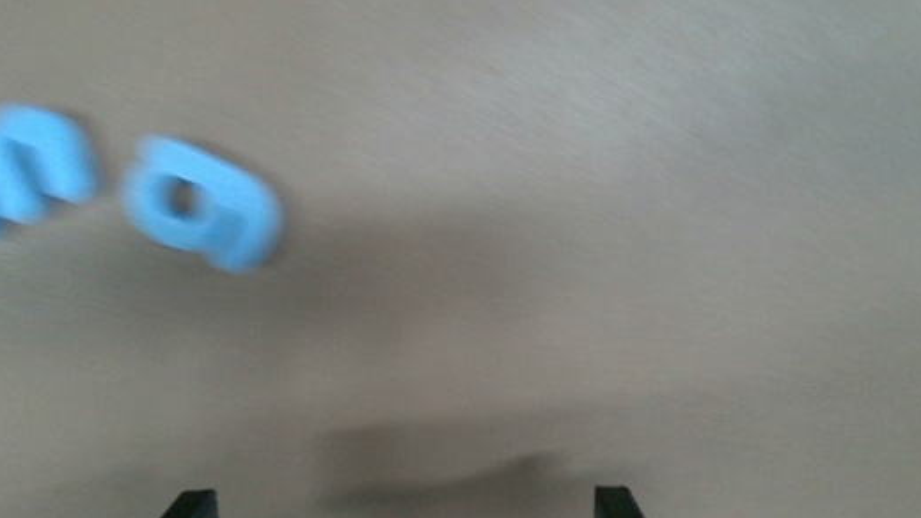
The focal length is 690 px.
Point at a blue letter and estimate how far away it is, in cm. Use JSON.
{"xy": [231, 222], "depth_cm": 16.4}
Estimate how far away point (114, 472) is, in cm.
17.7
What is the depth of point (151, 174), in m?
0.162
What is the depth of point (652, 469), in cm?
17.6
